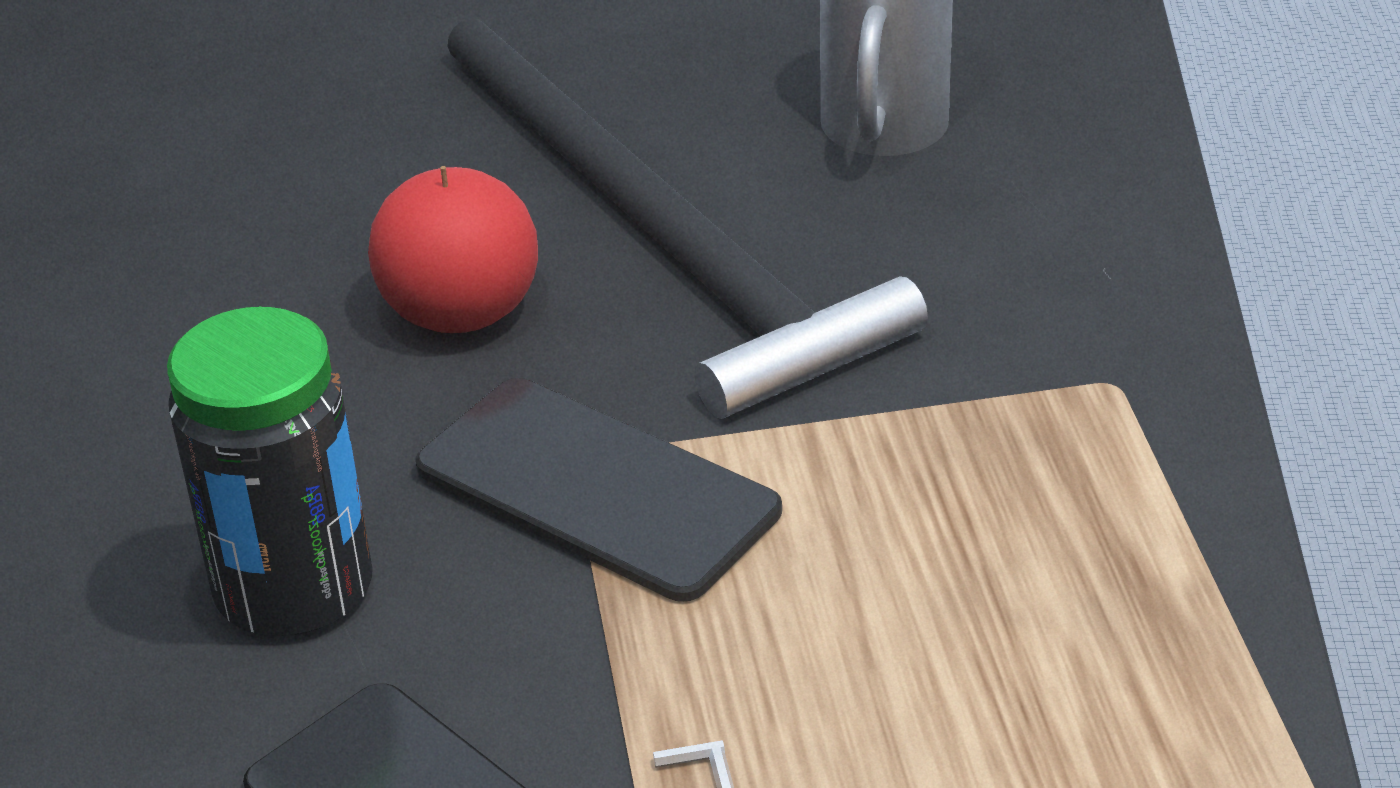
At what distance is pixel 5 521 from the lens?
3.424 feet

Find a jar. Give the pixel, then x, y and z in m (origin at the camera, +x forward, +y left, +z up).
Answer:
(269, 470), at (0.920, 0.164, -0.029)

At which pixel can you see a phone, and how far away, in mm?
(601, 488), 1030 mm

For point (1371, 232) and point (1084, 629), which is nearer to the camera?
point (1084, 629)

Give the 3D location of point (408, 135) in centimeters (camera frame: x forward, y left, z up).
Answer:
(126.5, 15.3, 13.5)

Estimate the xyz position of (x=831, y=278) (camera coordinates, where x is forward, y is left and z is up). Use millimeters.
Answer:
(1156, -63, 55)

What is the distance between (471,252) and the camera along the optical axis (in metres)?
1.086

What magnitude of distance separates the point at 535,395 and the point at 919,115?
27.3 cm

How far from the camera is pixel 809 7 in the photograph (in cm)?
135.0

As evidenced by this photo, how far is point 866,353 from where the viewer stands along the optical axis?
43.33 inches

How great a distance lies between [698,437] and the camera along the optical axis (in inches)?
42.10

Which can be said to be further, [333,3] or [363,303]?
[333,3]

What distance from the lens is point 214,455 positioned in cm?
91.7

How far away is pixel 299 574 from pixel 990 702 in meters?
0.276

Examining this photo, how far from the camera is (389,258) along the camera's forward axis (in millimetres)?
1095

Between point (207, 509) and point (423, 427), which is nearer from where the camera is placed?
point (207, 509)

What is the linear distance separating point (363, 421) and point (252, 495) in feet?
0.535

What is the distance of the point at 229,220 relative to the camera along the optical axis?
3.976 ft

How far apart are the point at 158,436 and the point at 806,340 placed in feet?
0.964
